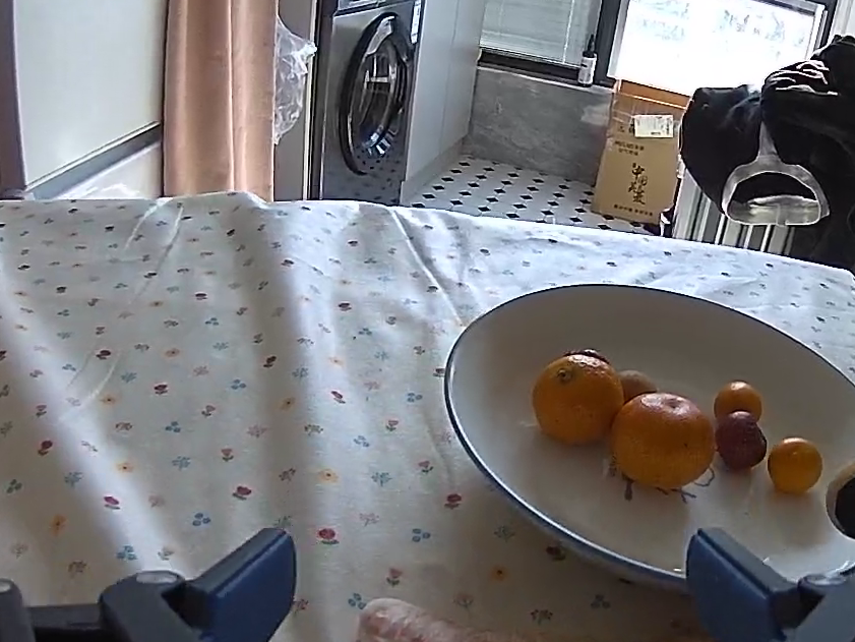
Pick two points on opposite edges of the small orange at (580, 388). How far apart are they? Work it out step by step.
True size ≈ 3.9 cm
Edge pixels: (556, 438), (596, 358)
Apparent size = √((596 - 556)² + (438 - 358)²) = 89 px
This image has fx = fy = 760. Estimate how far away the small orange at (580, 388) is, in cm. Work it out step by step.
Distance = focal length · true size / apparent size = 760 · 3.9 / 89 = 33.3 cm
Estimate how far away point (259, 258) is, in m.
0.44
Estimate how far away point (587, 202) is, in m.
2.65
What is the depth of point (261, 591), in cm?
12.0
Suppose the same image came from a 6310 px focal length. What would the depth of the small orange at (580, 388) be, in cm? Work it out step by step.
Distance = focal length · true size / apparent size = 6310 · 3.9 / 89 = 276.5 cm
